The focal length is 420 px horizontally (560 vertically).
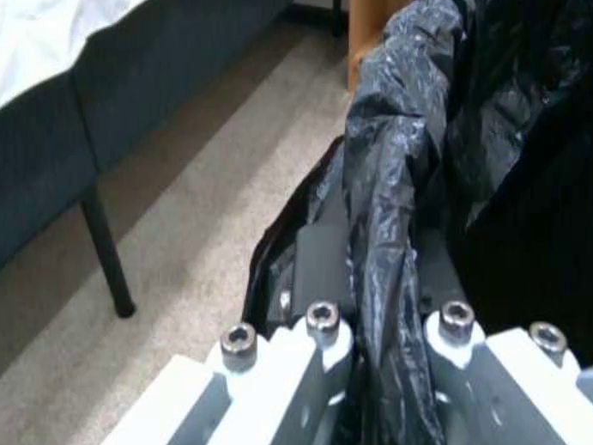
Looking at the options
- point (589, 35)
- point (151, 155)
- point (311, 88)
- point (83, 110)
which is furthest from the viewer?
point (311, 88)

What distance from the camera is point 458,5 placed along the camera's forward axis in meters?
0.155

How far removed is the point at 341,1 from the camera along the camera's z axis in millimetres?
1339

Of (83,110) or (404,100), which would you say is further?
(83,110)

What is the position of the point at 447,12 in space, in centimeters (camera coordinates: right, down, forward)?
(5.6, -5.8, 15.1)

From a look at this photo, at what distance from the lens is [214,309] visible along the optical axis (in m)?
0.659

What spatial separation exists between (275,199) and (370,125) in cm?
70.2

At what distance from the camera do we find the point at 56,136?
1.555ft

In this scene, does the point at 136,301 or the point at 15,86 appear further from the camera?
the point at 136,301

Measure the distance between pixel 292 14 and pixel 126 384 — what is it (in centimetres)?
111.8

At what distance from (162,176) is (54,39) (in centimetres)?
51.1

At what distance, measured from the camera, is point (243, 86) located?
3.740 feet

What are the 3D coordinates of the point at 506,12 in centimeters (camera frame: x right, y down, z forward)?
(8.6, -6.4, 16.5)

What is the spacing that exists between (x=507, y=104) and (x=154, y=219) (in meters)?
0.720

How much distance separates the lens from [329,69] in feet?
3.891

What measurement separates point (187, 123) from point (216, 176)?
0.202m

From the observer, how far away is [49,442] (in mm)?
540

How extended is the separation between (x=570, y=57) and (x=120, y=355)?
0.608 meters

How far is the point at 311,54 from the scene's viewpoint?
49.58 inches

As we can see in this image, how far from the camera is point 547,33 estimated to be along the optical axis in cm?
17.5

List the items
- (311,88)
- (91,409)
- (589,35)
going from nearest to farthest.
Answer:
(589,35)
(91,409)
(311,88)

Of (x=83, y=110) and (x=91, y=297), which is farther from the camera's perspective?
(x=91, y=297)

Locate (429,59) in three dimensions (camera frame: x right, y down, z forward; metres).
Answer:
(0.045, -0.041, 0.139)
